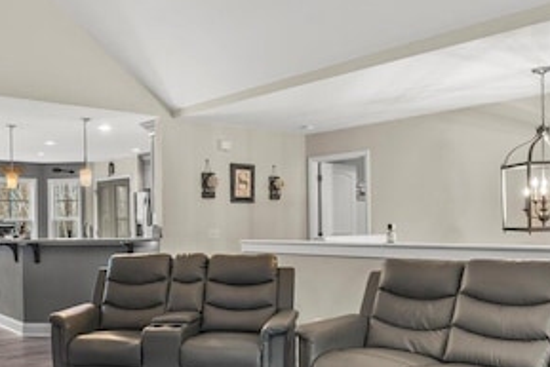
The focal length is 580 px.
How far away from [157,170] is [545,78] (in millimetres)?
3867

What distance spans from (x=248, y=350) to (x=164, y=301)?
98 cm

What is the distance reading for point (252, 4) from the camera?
15.6 feet

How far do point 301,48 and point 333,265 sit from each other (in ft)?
6.21

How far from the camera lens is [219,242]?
23.0ft

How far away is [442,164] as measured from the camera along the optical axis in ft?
22.6

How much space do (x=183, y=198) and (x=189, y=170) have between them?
1.12 feet

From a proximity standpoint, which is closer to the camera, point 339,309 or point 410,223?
point 339,309

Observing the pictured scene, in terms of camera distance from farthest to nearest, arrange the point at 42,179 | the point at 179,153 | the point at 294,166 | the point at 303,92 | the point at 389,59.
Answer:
the point at 42,179
the point at 294,166
the point at 179,153
the point at 303,92
the point at 389,59

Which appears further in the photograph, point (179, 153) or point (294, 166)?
point (294, 166)

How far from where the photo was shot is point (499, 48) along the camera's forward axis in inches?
177

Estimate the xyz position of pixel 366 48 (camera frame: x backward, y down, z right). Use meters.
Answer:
(-4.81, -1.05, 0.68)

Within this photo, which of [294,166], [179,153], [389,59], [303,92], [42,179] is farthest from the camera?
[42,179]

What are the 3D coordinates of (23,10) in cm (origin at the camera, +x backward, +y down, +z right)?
(-529, -162, -236)

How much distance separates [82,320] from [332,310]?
88.4 inches

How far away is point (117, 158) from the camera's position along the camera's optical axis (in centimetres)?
1076

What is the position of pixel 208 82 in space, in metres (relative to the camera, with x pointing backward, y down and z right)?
(-5.94, -1.01, -0.70)

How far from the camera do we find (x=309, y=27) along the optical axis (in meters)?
4.79

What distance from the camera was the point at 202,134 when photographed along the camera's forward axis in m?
6.89

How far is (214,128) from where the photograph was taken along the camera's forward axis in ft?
23.0

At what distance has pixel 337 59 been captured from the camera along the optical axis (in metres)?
5.04

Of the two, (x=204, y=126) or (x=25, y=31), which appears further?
(x=204, y=126)

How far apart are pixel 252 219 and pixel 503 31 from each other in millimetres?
4004
